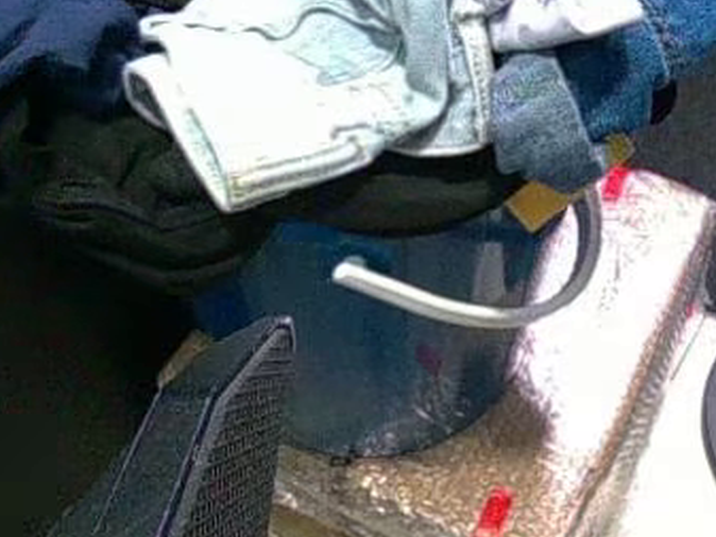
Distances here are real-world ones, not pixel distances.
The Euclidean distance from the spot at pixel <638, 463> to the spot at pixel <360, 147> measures 21.8 inches.
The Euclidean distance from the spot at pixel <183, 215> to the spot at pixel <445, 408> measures 11.7 inches.
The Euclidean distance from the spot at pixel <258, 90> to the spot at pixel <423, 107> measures 2.6 inches.
